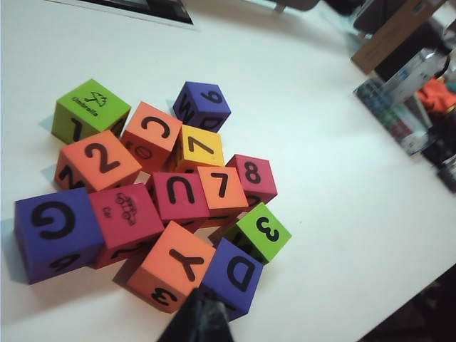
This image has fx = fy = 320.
Is the orange block at (174, 266) small enough across to fit a 3 centimeters opening? Reply YES or NO.

NO

Measure the straight-line distance from the green block at (263, 235) to the orange block at (174, 266). A rough figure will do.

10 centimeters

Okay, the orange block at (174, 266) versus the green block at (263, 235): which one's closer to the camera?

The closer one is the orange block.

